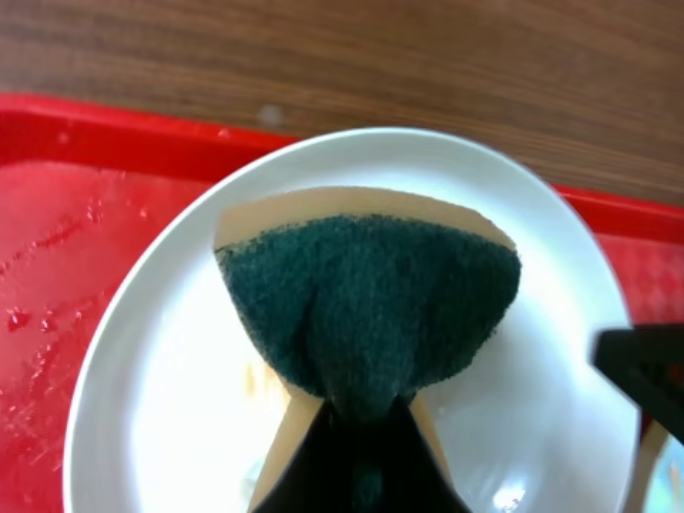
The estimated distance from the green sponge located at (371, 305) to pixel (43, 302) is 0.112m.
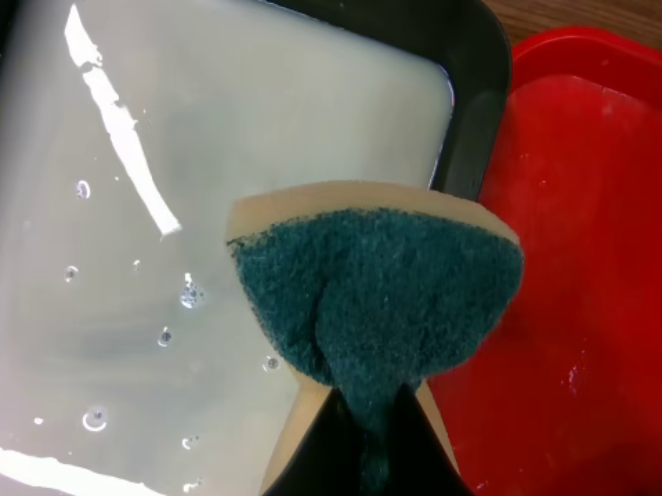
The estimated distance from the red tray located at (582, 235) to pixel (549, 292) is 0.029m.
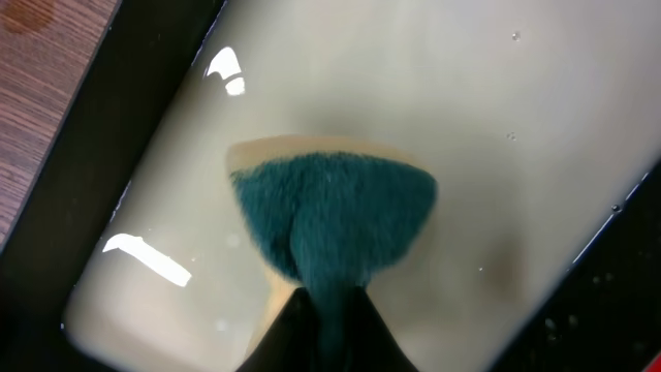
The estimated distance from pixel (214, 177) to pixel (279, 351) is 0.088m.
